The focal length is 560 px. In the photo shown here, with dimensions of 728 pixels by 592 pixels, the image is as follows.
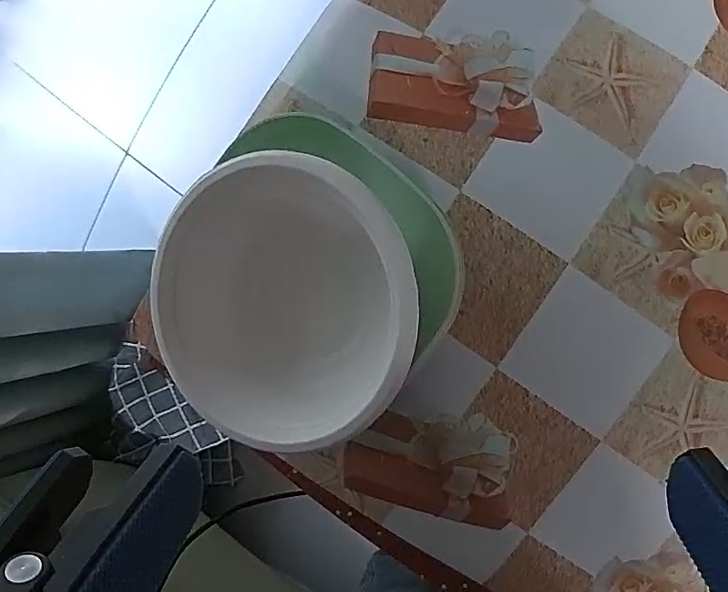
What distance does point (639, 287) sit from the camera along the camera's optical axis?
0.671 feet

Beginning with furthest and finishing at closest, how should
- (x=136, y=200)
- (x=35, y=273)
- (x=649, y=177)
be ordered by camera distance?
(x=136, y=200)
(x=35, y=273)
(x=649, y=177)

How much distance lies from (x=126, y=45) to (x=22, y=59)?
437 millimetres

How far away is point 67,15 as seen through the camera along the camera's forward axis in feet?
3.716

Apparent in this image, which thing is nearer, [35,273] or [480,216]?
[480,216]

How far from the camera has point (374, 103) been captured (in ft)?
0.809

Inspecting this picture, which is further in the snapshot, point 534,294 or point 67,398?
point 67,398

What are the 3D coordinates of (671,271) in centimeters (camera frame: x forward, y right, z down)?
(20.0, 12.2, -1.0)

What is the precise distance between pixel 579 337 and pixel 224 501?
86.2 centimetres

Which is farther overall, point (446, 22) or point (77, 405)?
point (77, 405)

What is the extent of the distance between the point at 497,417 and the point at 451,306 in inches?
1.96

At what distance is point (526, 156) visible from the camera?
22.1 centimetres

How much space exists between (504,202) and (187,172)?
852 mm

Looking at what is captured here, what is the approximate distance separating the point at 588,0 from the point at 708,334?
0.506 ft

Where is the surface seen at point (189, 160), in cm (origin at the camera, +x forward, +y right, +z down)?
(96.5, -32.1, -24.1)

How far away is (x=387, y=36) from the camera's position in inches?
9.64

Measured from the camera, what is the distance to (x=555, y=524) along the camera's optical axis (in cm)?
21.3

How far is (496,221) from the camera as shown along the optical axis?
225mm

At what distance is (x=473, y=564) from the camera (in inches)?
8.86

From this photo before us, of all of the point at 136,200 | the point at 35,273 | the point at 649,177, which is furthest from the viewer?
the point at 136,200

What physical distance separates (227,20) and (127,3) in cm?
32.2

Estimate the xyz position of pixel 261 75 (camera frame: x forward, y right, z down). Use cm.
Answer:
(92.1, -18.7, -38.3)

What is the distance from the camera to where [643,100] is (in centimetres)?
20.3
